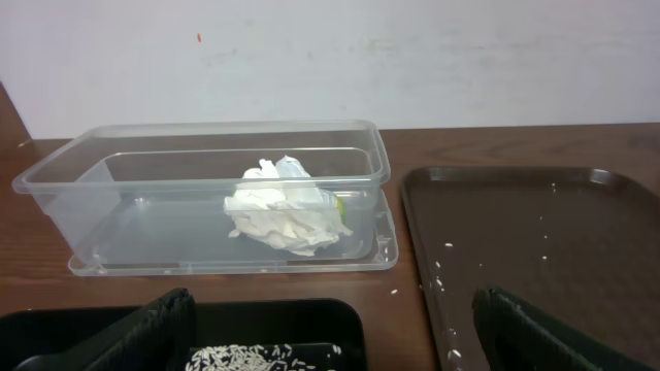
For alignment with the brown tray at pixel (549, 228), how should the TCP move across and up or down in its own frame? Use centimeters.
Right 23.9 centimeters; down 13.1 centimeters.
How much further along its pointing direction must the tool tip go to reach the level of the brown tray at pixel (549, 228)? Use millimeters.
238 millimeters.
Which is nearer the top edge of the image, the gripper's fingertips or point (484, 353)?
The gripper's fingertips.
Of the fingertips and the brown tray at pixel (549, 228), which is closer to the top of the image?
The brown tray at pixel (549, 228).
